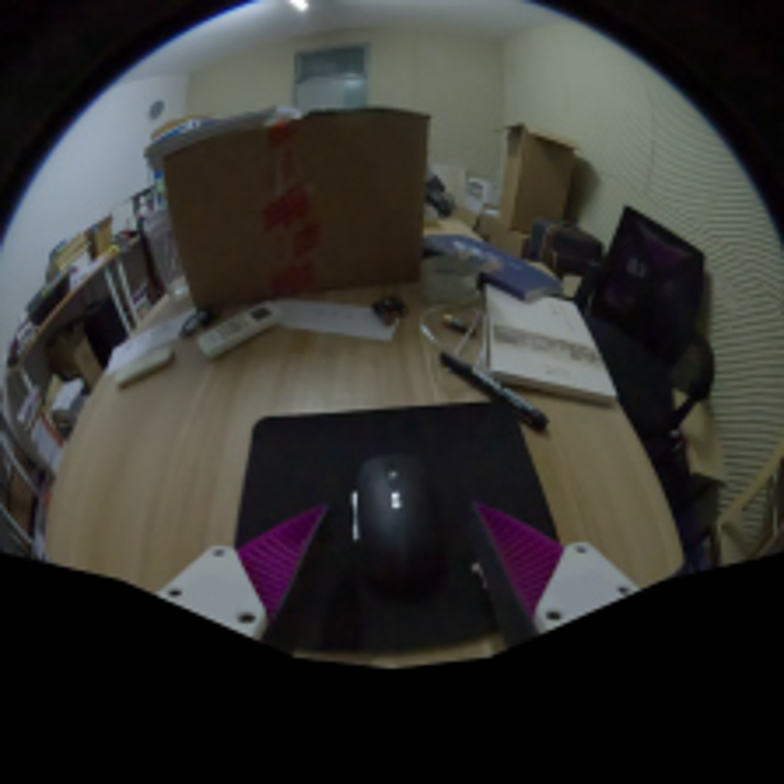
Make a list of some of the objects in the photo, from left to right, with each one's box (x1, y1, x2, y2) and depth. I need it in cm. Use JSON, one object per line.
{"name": "white paper sheet", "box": [105, 312, 192, 374], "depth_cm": 42.5}
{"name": "white remote control", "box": [116, 346, 175, 388], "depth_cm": 33.9}
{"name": "cardboard box", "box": [164, 108, 430, 308], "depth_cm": 37.4}
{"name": "white remote control", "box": [196, 304, 284, 360], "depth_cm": 39.5}
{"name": "black mouse pad", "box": [234, 402, 556, 651], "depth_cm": 26.2}
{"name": "white paper sheet", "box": [276, 301, 396, 340], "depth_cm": 42.3}
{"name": "black computer mouse", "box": [357, 455, 444, 598], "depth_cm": 17.6}
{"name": "blue book", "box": [424, 234, 564, 301], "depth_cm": 51.7}
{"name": "cardboard box", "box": [476, 214, 528, 259], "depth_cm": 208.1}
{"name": "white book", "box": [486, 287, 616, 402], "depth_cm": 36.7}
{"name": "cardboard box", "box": [500, 122, 578, 234], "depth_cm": 133.1}

